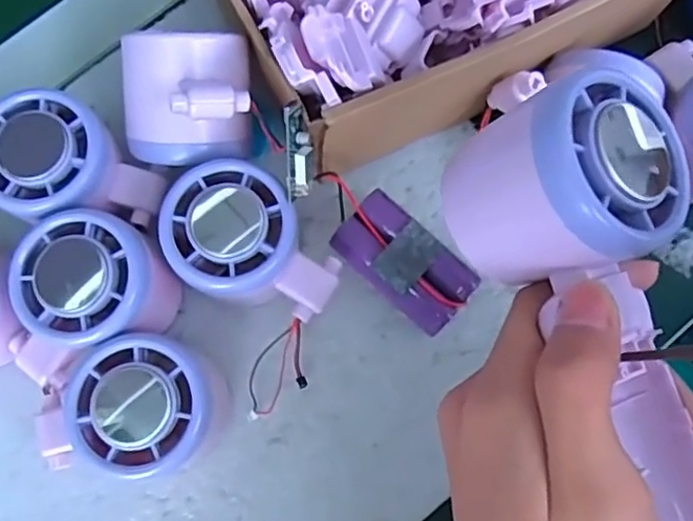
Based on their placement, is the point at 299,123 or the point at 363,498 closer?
the point at 299,123

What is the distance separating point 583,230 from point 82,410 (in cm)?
19.4

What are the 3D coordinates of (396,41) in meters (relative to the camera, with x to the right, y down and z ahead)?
(0.022, -0.094, 0.287)

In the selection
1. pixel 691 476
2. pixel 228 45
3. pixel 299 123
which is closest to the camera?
pixel 691 476

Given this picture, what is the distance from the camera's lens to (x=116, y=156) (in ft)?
0.977

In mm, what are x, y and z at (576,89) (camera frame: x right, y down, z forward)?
(63, -47, 184)

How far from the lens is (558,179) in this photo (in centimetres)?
17.7

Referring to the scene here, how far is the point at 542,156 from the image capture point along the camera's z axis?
180 mm

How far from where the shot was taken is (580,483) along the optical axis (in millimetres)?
167

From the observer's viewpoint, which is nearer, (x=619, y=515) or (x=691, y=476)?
(x=619, y=515)

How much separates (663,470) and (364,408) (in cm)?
12.9

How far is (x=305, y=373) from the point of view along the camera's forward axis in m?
0.304

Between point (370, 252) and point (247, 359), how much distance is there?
7.5 centimetres

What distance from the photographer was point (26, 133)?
0.944 ft

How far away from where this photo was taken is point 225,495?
11.69 inches

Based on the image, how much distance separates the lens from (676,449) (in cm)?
21.0

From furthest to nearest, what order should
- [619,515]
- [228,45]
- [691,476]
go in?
1. [228,45]
2. [691,476]
3. [619,515]

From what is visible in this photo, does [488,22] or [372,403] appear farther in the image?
[372,403]

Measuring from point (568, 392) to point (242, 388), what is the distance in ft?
0.562

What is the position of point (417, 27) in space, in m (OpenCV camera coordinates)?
(0.031, -0.101, 0.290)

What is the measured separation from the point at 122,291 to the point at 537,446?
0.168 m

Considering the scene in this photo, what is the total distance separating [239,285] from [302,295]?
0.095ft

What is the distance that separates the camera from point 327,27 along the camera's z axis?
0.272 metres
